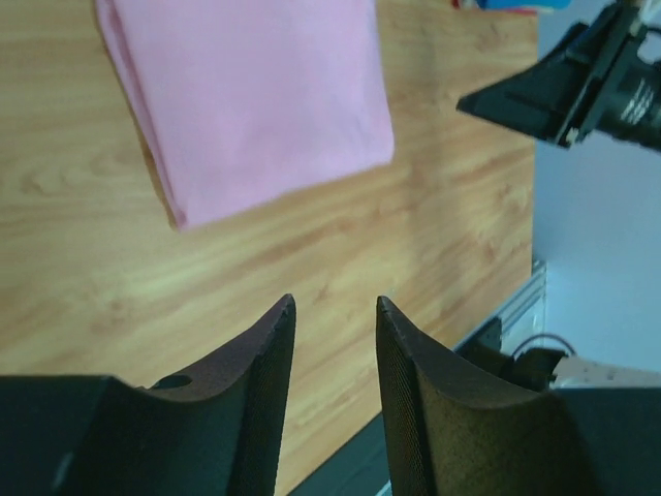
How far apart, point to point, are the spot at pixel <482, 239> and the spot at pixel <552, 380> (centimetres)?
It's about 22.4 cm.

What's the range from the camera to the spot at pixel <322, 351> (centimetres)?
Its depth is about 43.4 cm.

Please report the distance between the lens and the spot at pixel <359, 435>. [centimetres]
It's 50.3 cm away.

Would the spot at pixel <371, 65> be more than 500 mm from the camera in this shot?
No.

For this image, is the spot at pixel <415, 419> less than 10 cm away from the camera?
Yes.

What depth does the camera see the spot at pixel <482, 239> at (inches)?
Looks like 24.9 in.

